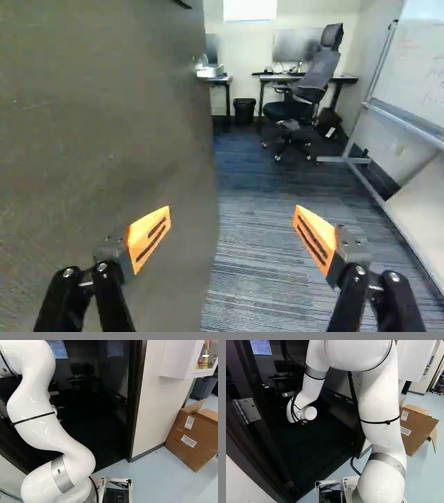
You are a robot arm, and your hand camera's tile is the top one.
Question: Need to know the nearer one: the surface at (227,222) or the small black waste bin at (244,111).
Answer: The surface at (227,222)

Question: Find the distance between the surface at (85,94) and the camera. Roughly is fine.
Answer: 18 centimeters

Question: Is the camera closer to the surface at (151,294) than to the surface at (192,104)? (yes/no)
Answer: Yes

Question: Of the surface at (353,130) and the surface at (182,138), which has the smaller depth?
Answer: The surface at (182,138)

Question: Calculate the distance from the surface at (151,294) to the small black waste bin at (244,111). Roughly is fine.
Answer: 276 centimeters

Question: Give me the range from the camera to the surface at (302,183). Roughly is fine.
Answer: 160 centimeters

